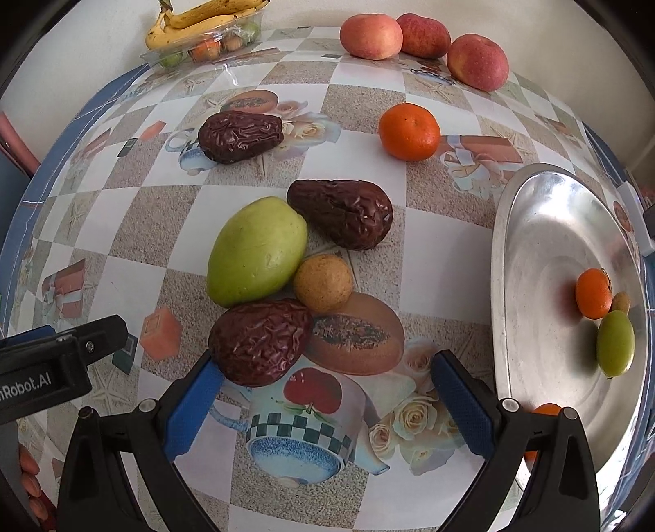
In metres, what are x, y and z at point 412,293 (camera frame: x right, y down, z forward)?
(0.044, 0.006, 0.122)

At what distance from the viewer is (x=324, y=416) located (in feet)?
0.340

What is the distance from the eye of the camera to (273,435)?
10.0 centimetres

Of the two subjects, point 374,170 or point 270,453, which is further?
point 374,170

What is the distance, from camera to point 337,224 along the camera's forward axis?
0.358ft

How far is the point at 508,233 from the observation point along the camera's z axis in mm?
114

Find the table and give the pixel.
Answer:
(442, 254)

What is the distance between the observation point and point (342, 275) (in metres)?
0.103

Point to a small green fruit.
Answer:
(614, 341)

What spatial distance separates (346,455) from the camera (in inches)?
3.84

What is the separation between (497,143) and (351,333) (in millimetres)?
193

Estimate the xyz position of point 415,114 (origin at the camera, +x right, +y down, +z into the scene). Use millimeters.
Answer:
(53, -99, 119)

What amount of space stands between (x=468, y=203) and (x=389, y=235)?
0.208 ft

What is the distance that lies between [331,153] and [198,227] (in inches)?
3.78

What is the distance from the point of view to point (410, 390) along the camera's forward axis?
10.7 cm

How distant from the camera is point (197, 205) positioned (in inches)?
5.54

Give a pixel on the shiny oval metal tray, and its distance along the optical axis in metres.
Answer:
(532, 254), 0.126 metres

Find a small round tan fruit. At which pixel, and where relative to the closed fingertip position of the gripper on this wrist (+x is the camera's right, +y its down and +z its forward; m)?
(323,282), offset (-0.002, -0.036, -0.028)

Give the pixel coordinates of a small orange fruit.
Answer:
(593,293)

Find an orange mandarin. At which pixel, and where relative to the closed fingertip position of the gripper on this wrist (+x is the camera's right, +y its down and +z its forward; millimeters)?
(409, 131), offset (47, -123, -8)

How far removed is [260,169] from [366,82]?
133 mm

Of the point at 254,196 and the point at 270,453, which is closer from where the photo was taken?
the point at 270,453

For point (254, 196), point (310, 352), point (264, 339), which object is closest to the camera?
point (264, 339)
